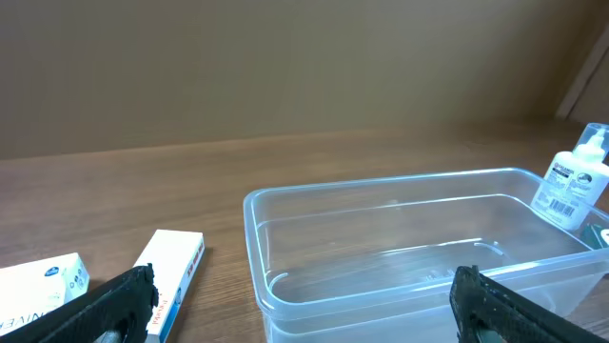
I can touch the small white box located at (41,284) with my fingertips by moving 0.213 m left, 0.118 m down and 0.111 m forward.
